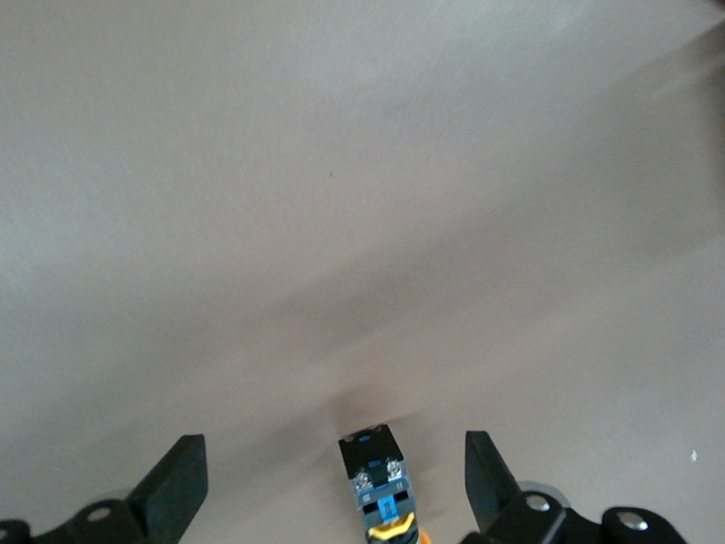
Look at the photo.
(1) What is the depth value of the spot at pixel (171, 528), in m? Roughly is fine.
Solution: Looks like 0.12 m.
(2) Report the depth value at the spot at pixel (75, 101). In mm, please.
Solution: Estimated at 177 mm.
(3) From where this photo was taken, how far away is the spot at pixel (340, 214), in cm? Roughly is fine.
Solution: Depth: 21 cm.
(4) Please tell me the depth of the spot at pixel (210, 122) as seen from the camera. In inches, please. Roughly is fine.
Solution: The depth is 7 in.
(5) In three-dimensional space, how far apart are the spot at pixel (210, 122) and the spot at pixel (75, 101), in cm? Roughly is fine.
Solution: 5 cm or so.
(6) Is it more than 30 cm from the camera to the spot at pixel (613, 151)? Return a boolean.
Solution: false
